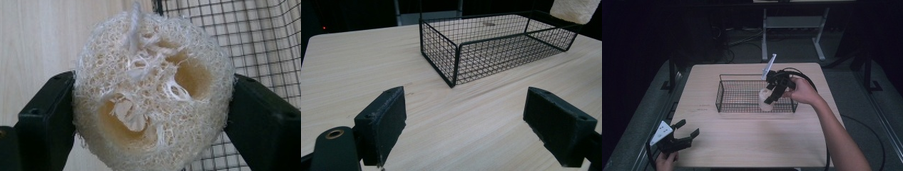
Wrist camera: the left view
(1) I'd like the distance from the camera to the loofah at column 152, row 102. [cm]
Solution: Roughly 8.3 cm
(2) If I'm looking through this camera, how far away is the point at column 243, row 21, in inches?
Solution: Roughly 11.1 in
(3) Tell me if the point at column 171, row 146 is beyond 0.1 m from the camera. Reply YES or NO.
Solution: NO
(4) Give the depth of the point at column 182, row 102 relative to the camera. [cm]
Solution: Roughly 8.3 cm
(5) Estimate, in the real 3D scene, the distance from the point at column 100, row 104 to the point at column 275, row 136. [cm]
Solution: Roughly 5.4 cm
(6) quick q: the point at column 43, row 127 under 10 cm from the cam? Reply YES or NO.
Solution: YES
